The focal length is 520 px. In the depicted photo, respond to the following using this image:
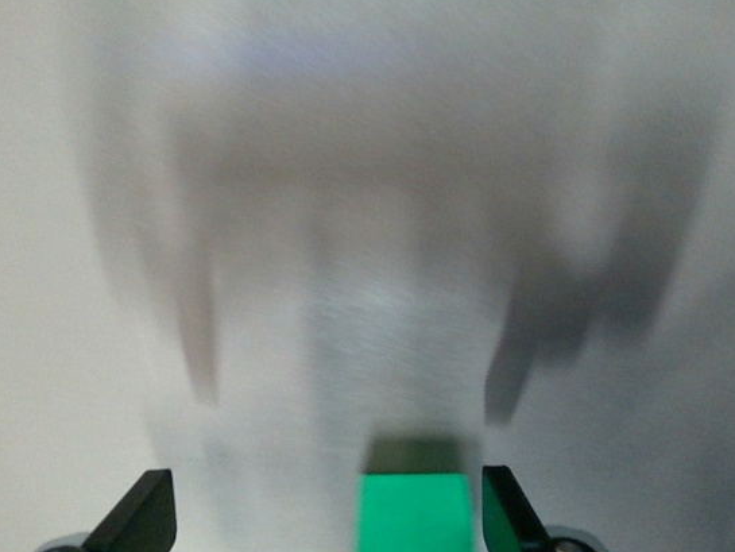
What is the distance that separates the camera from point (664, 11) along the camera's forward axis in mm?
115

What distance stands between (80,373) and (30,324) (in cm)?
2.2

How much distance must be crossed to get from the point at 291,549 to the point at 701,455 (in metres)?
0.148

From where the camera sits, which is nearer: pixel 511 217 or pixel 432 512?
pixel 511 217

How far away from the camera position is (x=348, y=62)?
0.124 metres

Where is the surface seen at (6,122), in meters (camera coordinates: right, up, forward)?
(-0.095, 0.040, 0.136)

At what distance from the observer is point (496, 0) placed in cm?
11.6

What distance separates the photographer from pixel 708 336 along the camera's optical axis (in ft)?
0.483

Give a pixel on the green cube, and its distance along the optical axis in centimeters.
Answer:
(414, 533), 15.0 centimeters

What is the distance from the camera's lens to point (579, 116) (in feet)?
0.411

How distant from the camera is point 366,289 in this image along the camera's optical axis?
149 mm

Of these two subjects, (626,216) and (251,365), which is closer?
(626,216)

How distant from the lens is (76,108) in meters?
0.133

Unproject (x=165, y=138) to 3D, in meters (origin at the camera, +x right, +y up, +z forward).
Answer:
(-0.052, 0.036, 0.135)

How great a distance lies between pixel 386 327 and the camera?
0.154 m

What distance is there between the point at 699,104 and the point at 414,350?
9.5 centimetres

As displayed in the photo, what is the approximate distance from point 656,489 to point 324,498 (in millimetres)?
113

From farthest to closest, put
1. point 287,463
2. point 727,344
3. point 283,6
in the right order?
1. point 287,463
2. point 727,344
3. point 283,6
